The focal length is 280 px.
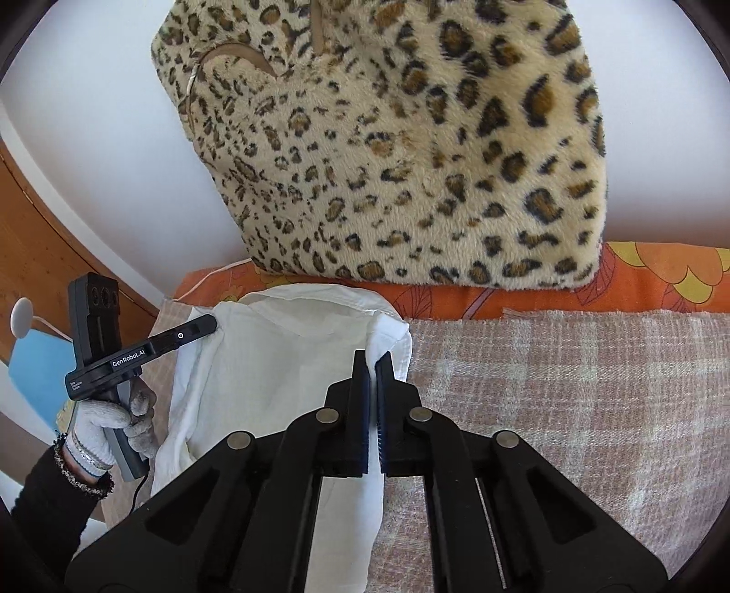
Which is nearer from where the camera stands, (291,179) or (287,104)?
(287,104)

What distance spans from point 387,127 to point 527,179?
9.3cm

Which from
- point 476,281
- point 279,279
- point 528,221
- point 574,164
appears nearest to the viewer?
point 574,164

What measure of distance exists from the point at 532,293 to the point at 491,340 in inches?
1.89

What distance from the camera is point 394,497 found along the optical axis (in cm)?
13.2

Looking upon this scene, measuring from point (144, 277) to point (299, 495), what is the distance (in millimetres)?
1801

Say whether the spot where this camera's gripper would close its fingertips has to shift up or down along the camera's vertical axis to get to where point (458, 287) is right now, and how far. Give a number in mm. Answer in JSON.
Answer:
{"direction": "up", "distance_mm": 38}

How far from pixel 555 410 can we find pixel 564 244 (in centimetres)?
9.9

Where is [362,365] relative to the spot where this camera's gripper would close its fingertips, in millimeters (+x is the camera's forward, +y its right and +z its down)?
(-25, -2, -8)

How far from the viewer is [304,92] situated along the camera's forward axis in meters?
0.161

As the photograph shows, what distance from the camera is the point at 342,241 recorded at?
0.232 meters

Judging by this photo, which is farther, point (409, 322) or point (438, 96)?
point (409, 322)

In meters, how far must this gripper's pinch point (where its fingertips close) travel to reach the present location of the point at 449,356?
0.069

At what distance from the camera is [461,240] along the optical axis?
0.577 feet

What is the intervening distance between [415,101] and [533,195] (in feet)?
0.287

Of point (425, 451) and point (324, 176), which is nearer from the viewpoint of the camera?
point (425, 451)

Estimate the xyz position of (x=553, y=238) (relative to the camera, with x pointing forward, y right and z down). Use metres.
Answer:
(0.142, 0.115, -0.031)

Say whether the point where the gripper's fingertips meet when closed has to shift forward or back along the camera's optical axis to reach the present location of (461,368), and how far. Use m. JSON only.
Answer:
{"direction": "forward", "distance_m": 0.035}

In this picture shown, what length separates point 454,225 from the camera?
0.173 meters

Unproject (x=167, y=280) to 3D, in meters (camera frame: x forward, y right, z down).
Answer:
(1.056, -0.916, -0.041)

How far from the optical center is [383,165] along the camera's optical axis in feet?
0.583

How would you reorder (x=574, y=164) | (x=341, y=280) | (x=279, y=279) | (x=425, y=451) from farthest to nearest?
(x=279, y=279)
(x=341, y=280)
(x=574, y=164)
(x=425, y=451)

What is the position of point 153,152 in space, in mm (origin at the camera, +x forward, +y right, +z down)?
(345, -377, -242)

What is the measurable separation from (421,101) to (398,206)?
0.250ft

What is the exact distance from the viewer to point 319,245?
25.0 cm

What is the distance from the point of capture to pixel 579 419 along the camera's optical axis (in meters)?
0.110

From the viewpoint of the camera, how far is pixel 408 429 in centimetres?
7.3
